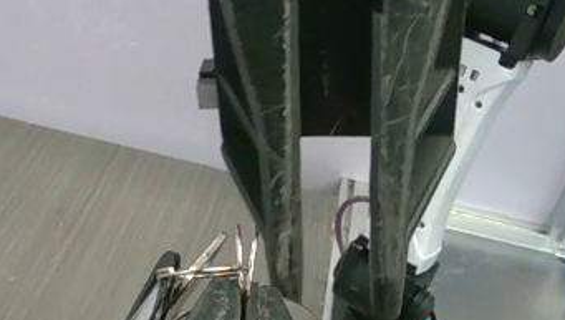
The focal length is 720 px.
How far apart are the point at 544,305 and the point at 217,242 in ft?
1.279

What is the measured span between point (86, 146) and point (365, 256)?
471 mm

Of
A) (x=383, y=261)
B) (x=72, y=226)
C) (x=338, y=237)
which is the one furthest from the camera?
(x=338, y=237)

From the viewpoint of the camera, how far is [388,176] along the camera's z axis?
0.158 metres

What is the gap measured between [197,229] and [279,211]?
687 mm

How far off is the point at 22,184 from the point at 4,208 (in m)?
0.048

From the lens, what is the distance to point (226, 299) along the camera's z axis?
0.124m

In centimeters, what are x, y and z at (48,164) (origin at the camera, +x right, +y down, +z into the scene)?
(-29.4, 0.7, 88.9)

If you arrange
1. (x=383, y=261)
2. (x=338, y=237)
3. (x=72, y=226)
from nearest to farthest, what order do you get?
(x=383, y=261) < (x=72, y=226) < (x=338, y=237)

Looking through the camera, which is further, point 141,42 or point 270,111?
point 141,42

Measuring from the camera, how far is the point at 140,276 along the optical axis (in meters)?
0.756

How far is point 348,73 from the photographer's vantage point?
20.5 cm

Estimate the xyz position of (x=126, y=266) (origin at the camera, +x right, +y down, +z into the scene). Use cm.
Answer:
(-16.9, 11.5, 76.5)

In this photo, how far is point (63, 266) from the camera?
0.745m

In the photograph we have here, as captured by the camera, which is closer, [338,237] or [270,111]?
[270,111]

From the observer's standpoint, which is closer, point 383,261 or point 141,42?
point 383,261

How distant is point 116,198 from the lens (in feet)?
2.823

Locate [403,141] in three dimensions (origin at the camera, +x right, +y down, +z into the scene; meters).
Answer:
(0.026, -0.004, 0.159)

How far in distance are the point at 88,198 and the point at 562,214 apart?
1.997 ft

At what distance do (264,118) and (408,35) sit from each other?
0.122 ft

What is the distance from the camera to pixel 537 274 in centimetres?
88.8

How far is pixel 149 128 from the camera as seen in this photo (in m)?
0.962

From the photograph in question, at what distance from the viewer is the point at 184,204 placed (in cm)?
87.4
